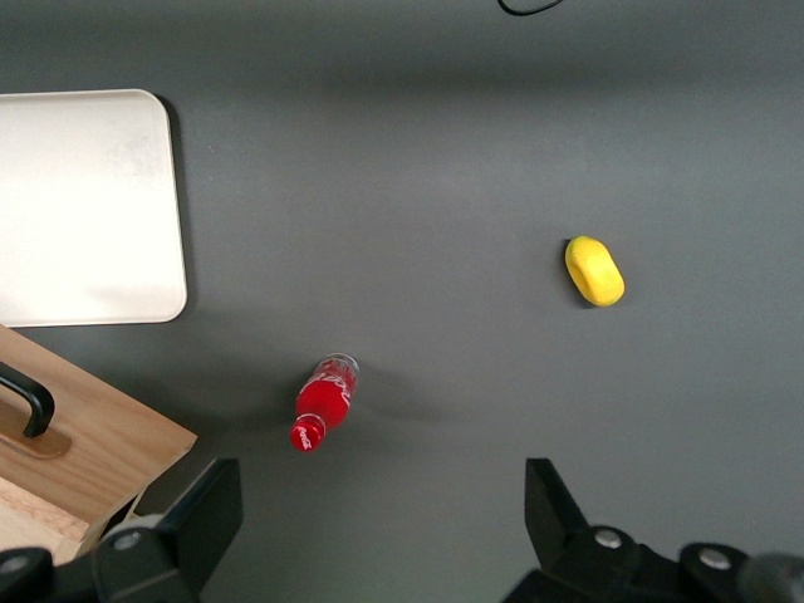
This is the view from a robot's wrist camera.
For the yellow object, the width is 5.0 cm.
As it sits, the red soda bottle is 19.4 cm tall.
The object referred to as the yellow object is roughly 8.6 cm long.
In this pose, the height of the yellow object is 5.3 cm.
